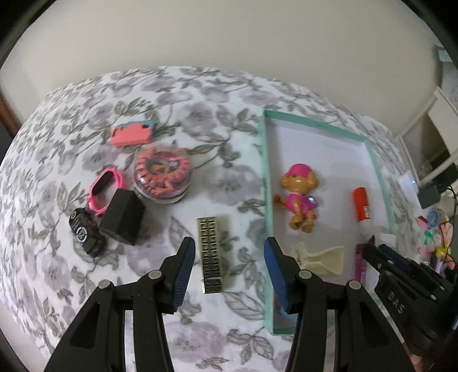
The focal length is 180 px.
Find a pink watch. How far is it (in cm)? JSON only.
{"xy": [104, 190], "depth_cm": 19.9}
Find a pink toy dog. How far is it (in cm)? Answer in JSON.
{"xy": [298, 197], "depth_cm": 19.0}
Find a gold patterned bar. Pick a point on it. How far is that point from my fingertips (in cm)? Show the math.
Where the fingertips would meet: at (227, 242), depth ~ 13.1 cm
Gold patterned bar: at (210, 254), depth ~ 17.2 cm
Ahead = object depth - fingertip depth = 17.2 - 13.1 = 4.1 cm
Right of the fingertips ~ -1.7 cm
Down from the fingertips ~ 2.5 cm
Distance = sqrt(ahead**2 + right**2 + down**2) = sqrt(4.1**2 + (-1.7)**2 + 2.5**2) = 5.1 cm
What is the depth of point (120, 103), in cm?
27.0
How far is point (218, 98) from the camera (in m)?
0.287
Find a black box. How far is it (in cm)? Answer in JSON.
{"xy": [122, 217], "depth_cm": 15.0}
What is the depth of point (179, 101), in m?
0.278
